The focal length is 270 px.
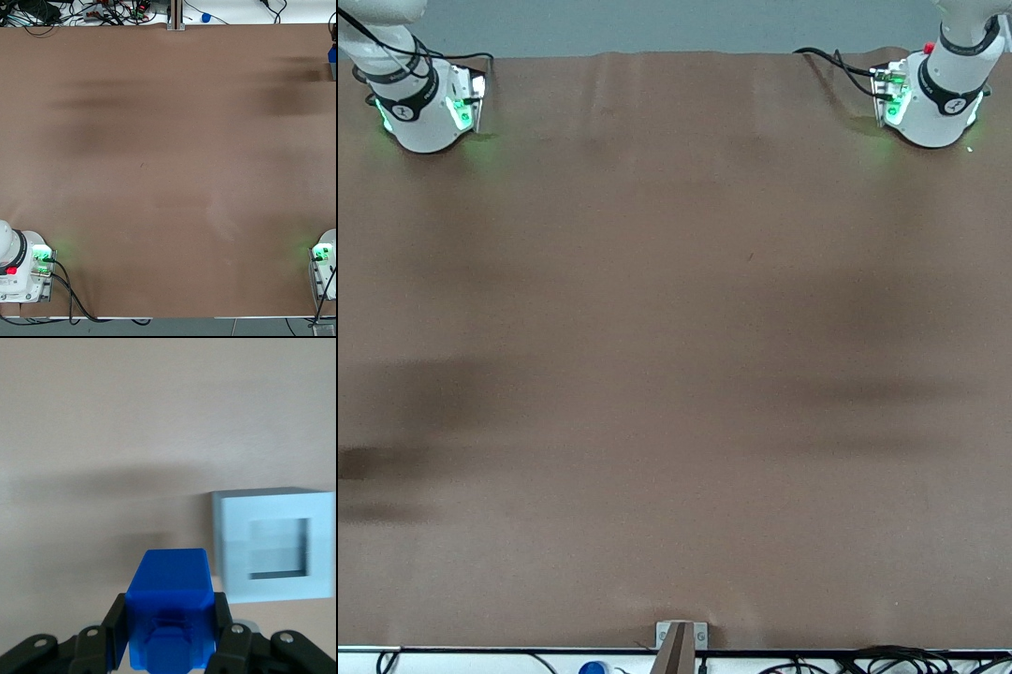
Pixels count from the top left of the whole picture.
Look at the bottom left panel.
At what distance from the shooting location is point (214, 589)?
0.999 ft

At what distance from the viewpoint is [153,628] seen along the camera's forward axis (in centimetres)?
13.5

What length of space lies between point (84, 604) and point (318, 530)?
0.26 m

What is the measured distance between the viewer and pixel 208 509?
0.29 metres

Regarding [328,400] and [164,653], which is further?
[328,400]

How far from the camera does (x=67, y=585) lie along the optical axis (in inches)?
12.39

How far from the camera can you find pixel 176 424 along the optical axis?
285 millimetres

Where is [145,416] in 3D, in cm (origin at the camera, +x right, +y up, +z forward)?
(-2.3, 9.4, 28.6)

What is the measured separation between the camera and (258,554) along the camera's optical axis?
0.22 metres

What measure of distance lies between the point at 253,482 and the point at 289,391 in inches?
4.04

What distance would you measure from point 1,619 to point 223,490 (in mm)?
292

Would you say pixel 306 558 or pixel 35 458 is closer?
pixel 306 558

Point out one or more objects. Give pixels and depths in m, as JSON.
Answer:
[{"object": "brown counter", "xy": [104, 422], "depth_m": 0.290}]

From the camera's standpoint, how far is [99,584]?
31.2 centimetres

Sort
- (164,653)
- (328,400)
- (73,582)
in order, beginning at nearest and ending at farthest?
(164,653)
(328,400)
(73,582)

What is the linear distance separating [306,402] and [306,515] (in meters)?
0.14

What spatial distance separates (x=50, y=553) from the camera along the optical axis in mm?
311

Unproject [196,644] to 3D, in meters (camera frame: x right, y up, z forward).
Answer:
(0.015, -0.071, 0.137)
